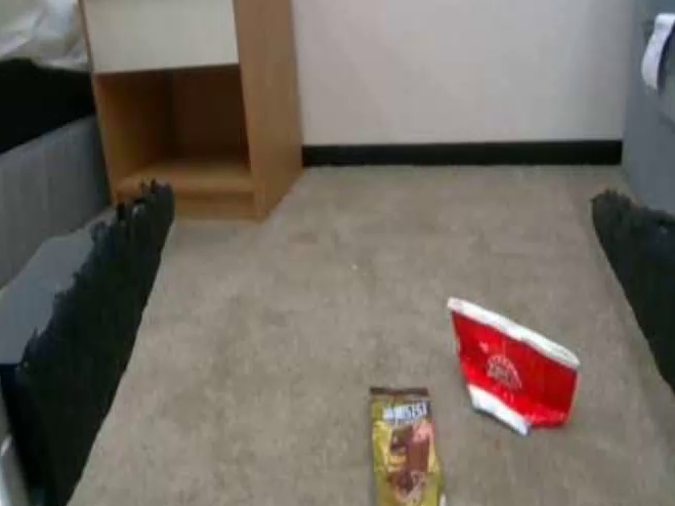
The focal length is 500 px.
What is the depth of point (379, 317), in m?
0.815
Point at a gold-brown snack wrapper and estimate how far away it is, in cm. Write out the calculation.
Position in the image: (407, 457)
Edge pixels: (370, 458), (438, 455)
Span in the image = sqrt((438 - 370)^2 + (458 - 455)^2) = 68 px
Real span: about 7.8 cm
Depth = focal length * real span / span in the image = 500 * 7.8 / 68 = 57.4 cm
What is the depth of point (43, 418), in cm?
7.4
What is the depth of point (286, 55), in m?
1.309
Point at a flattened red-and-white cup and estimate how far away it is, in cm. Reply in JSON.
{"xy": [514, 365], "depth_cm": 60.7}
